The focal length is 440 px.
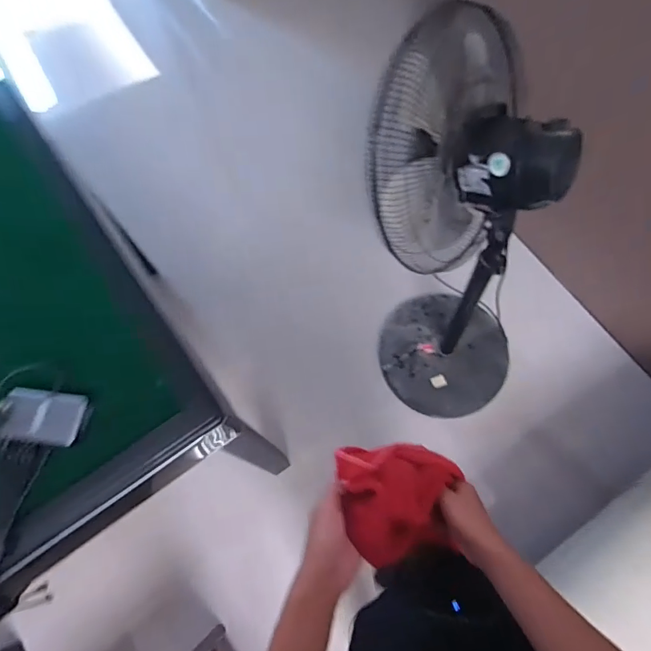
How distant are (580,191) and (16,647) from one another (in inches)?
87.69

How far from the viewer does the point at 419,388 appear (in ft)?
4.68

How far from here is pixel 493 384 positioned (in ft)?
4.69

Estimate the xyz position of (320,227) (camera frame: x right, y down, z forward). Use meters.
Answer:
(-0.011, -0.456, 2.108)

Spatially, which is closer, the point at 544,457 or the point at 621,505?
the point at 621,505

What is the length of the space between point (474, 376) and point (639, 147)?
0.85m

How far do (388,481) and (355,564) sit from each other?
9.6 centimetres

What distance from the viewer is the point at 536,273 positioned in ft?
5.16

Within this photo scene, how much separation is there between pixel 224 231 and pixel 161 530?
4.290 feet

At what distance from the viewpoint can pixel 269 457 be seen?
52.58 inches

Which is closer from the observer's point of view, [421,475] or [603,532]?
[421,475]

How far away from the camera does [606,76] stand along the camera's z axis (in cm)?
133.1

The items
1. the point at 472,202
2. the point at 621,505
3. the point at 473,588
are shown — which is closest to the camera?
the point at 473,588

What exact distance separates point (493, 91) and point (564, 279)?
970mm

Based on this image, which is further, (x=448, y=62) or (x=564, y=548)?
(x=564, y=548)

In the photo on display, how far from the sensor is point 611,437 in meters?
1.35

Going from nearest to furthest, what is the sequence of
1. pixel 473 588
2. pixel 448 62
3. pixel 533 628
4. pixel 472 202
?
pixel 533 628 < pixel 473 588 < pixel 448 62 < pixel 472 202

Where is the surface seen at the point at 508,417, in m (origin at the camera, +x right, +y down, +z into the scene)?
(0.693, 0.351, 1.587)

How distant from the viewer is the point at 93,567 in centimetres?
135.7

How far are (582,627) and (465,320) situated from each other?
88.6 cm

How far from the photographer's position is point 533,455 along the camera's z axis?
1513mm

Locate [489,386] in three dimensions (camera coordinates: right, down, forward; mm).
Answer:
(557, 208, 1426)

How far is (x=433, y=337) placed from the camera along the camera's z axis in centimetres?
147.3
